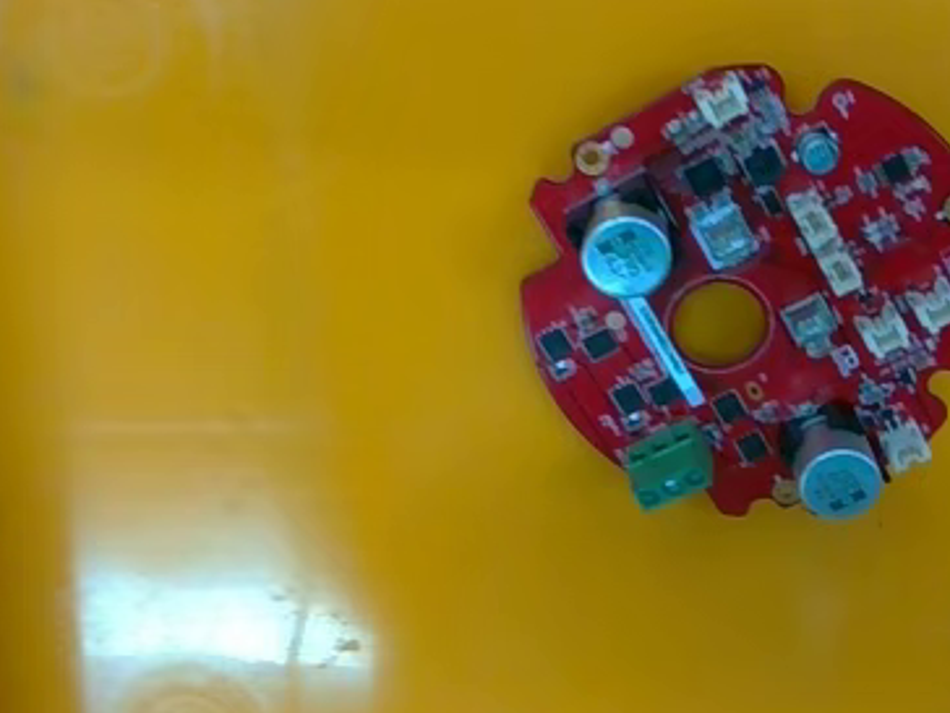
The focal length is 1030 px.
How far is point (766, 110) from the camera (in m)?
0.184
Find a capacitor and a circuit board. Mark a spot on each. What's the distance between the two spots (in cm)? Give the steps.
Capacitor: pixel (831, 468), depth ≈ 19.5 cm
Circuit board: pixel (862, 254), depth ≈ 19.4 cm
Offset across the image ≈ 4.1 cm
Depth offset = 19.5 − 19.4 = 0.1 cm
Total distance = √(offset across the image² + depth offset²) = √(4.1² + 0.1²) = 4.1 cm
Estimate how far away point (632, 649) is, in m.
0.237
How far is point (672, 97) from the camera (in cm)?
18.5
